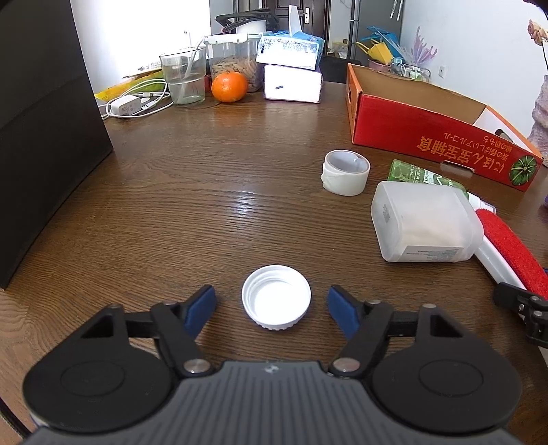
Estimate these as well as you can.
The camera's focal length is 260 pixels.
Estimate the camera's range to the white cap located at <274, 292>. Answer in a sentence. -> The camera is 15.2 centimeters from the white cap located at <274, 292>.
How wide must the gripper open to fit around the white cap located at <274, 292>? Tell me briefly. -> 4.1 centimeters wide.
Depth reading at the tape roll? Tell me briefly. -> Roughly 21.9 centimeters from the viewpoint.
